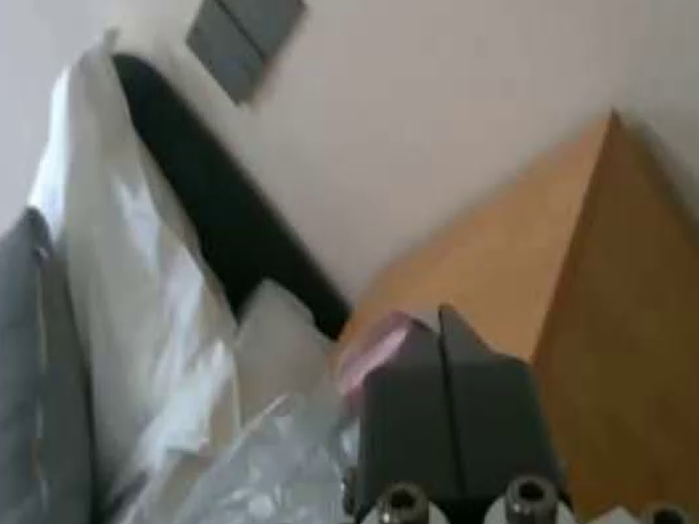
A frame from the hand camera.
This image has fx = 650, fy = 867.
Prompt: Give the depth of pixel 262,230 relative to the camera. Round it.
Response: around 90 cm

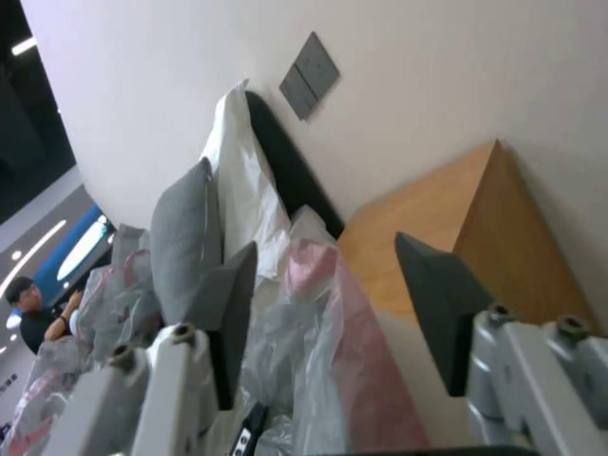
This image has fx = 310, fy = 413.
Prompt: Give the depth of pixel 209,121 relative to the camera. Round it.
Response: around 112 cm

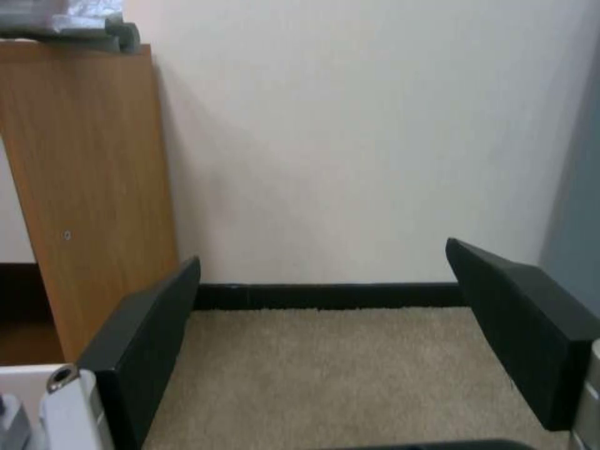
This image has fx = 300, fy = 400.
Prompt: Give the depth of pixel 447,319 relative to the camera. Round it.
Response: around 71 cm

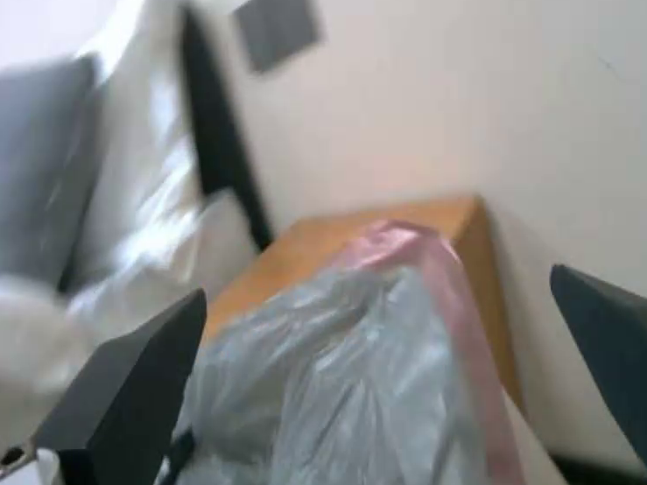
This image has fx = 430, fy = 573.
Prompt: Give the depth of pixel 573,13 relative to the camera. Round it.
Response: around 49 cm

